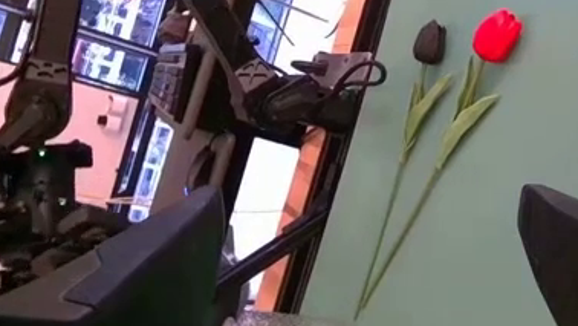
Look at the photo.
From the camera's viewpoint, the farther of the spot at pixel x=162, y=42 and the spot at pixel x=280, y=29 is the spot at pixel x=280, y=29.
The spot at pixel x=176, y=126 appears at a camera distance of one hundred three centimetres.
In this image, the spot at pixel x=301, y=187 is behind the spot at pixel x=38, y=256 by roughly twenty-nine centimetres.
